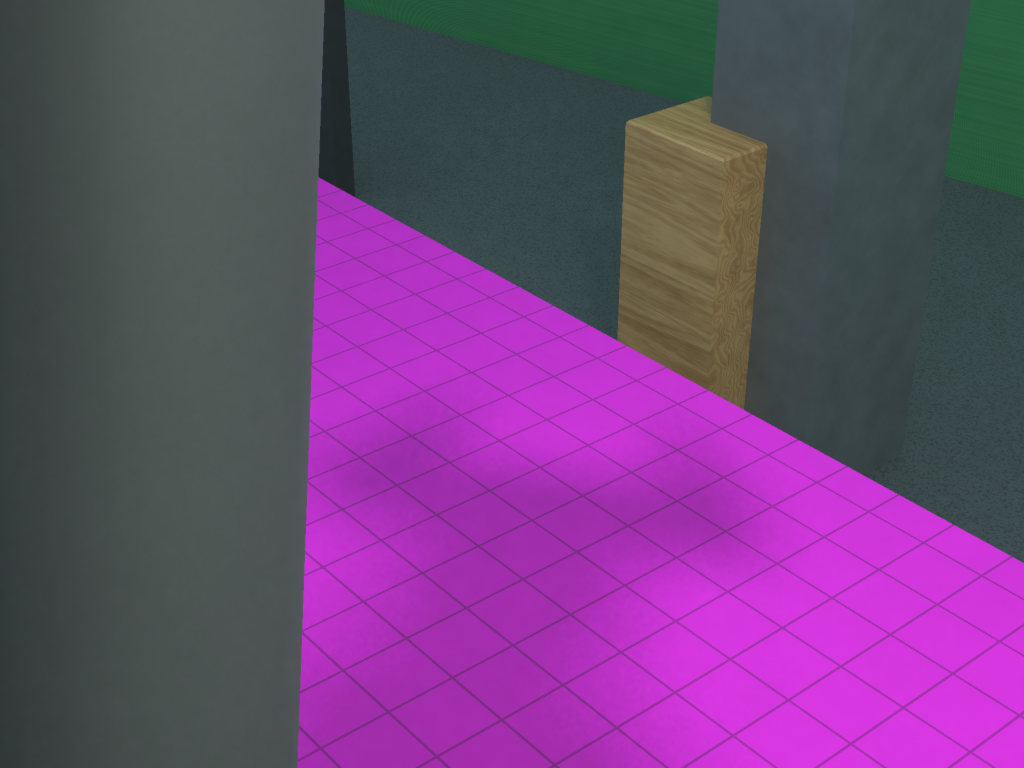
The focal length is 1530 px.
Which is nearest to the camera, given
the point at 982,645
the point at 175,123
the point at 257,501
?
the point at 175,123

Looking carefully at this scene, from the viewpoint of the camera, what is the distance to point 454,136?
3.79m

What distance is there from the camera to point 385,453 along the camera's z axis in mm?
841

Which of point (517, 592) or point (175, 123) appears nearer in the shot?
point (175, 123)

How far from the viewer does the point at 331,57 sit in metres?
3.23

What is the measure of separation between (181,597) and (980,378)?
8.811 feet

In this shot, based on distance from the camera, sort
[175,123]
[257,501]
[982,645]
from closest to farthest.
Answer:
[175,123] < [257,501] < [982,645]

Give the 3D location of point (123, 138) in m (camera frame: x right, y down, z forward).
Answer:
(-0.052, -0.033, 0.204)

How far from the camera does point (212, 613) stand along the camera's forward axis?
0.23 metres

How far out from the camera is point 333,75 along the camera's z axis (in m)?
3.25

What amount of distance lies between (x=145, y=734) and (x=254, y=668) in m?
0.02

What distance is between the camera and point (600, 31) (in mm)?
4101

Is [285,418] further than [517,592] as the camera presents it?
No

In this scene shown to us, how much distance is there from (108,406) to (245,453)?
0.02m

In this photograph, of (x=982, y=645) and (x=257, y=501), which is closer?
(x=257, y=501)

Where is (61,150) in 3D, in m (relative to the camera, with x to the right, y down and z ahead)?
(-0.060, -0.031, 0.204)

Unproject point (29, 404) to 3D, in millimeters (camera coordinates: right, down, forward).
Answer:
(-68, 3, 216)

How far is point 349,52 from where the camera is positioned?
4.36 metres

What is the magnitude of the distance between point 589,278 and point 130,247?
2917mm

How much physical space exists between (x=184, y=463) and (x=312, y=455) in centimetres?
61.9

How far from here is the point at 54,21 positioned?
0.20m

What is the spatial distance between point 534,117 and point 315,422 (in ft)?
10.25

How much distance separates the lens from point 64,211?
0.21 metres
